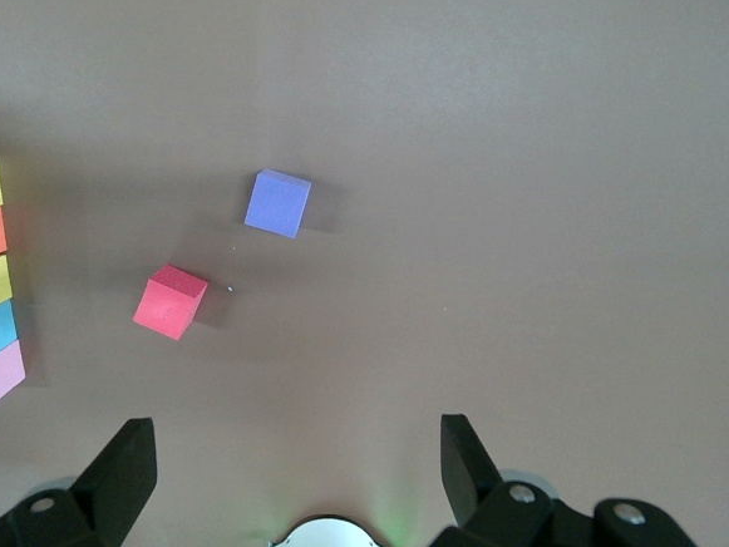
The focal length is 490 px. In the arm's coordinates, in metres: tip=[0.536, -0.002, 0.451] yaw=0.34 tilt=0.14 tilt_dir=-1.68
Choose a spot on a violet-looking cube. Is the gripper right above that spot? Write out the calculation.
Violet-looking cube: at (279, 198)
Spot straight below the gripper: (340, 207)
Gap right in the image ≈ -0.066 m
Gap up in the image ≈ 0.019 m
Image right, in the arm's axes = (cos(yaw), sin(yaw)) = (cos(0.34), sin(0.34)) = (0.943, 0.333)
Image up, in the arm's axes = (-sin(yaw), cos(yaw)) = (-0.333, 0.943)
Move = gap right * image right + gap up * image up = -0.066 * (0.943, 0.333) + 0.019 * (-0.333, 0.943) = (-0.069, -0.004) m
Goal = tip + move = (0.536, -0.002) + (-0.069, -0.004) = (0.467, -0.006) m
Length of the move = sqrt((-0.069)^2 + (-0.004)^2) = 0.069 m
Lined up (within 0.02 m)? 0.069 >= 0.02, so no
